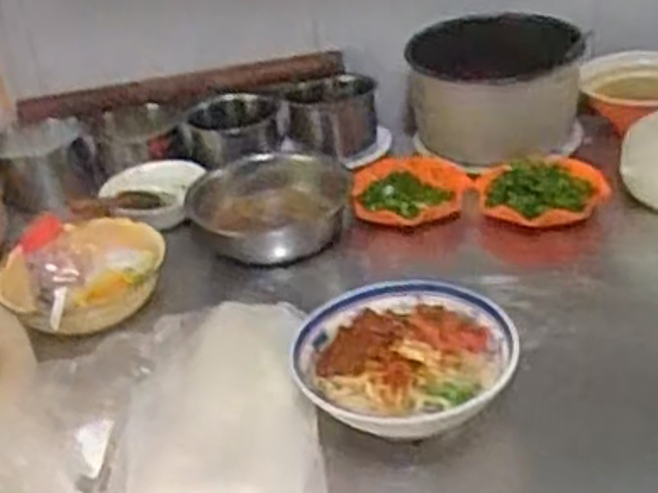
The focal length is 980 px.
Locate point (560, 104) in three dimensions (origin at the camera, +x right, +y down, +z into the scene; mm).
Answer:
(298, -183, 1270)

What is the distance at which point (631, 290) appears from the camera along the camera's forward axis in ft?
3.450

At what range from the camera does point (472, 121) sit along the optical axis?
1300 mm

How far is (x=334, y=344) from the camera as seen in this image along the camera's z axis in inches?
35.94

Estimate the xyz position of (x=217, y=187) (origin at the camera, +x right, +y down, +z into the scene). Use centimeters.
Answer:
(-14.6, -7.8, 128.7)

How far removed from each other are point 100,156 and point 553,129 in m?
0.622

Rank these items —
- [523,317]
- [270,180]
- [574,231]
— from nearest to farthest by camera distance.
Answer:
1. [523,317]
2. [574,231]
3. [270,180]

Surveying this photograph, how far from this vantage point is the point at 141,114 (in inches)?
54.00

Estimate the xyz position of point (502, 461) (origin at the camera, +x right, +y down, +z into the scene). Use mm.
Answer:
(156, 194, 890)

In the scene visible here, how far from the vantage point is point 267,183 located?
131.2 cm

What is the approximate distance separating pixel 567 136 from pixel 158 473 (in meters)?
0.754

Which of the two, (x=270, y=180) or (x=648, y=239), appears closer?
(x=648, y=239)

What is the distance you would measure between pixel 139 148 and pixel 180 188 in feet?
0.307

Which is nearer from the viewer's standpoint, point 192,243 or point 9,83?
point 192,243

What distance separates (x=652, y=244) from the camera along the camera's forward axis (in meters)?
1.142

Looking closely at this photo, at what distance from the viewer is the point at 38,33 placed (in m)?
1.310

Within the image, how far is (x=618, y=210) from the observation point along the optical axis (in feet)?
3.965

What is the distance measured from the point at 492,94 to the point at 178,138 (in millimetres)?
433

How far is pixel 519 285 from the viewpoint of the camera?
3.652 feet

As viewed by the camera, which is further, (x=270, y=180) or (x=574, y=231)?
(x=270, y=180)

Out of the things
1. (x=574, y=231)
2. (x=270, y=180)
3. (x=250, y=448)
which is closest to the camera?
(x=250, y=448)

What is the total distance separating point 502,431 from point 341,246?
1.324 feet

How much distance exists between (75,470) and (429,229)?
0.546m
